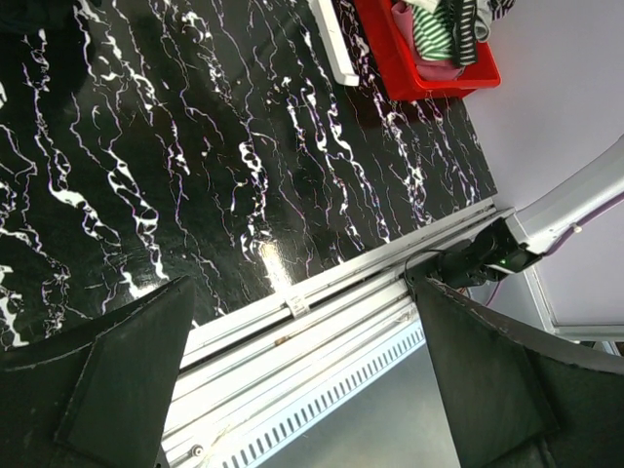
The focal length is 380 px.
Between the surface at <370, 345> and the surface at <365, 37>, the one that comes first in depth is the surface at <370, 345>.
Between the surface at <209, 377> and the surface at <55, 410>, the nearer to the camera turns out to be the surface at <55, 410>.
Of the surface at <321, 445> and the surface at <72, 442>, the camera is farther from the surface at <321, 445>.
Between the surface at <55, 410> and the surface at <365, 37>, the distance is 0.76 m.
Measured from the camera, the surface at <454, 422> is 0.11 m away.
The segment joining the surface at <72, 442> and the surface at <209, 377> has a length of 0.38 m.
